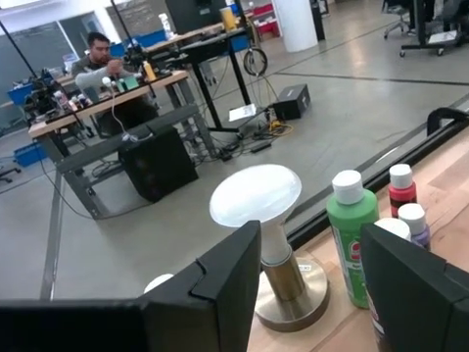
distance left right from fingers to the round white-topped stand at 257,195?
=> left by 3.5 cm
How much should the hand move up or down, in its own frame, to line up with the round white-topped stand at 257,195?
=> down by 6.3 cm
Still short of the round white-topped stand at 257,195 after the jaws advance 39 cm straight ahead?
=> no
